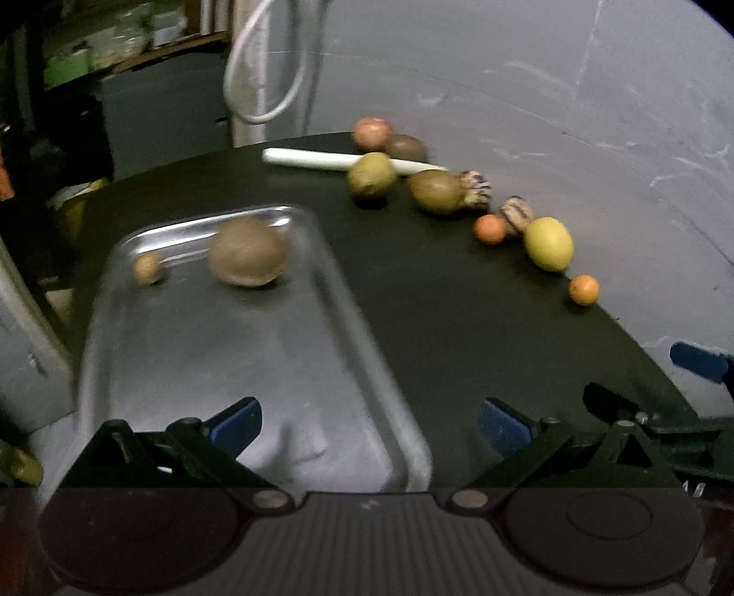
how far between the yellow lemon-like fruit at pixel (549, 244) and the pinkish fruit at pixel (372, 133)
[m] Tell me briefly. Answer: About 0.307 m apart.
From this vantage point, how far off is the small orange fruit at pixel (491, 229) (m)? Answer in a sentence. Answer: I'd say 0.338 m.
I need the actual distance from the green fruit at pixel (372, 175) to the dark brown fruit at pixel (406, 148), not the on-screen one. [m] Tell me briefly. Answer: About 0.134 m apart.
